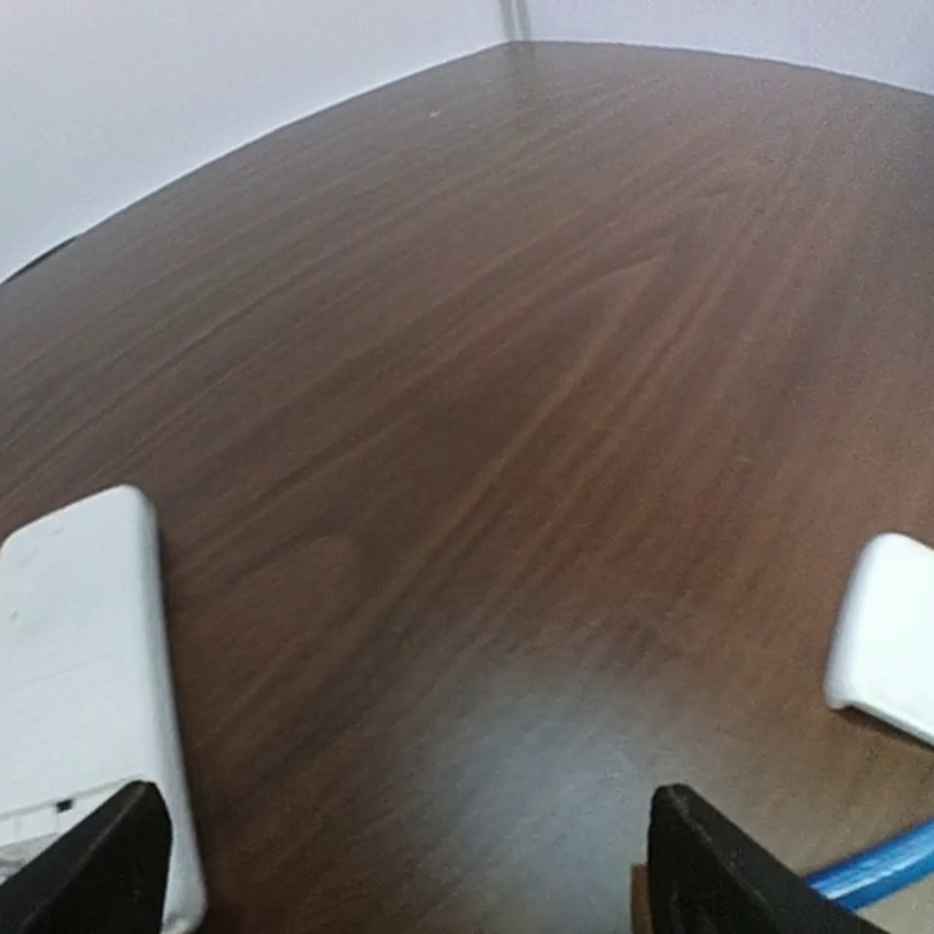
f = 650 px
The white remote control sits 0.089 m from the gripper's fingertips.
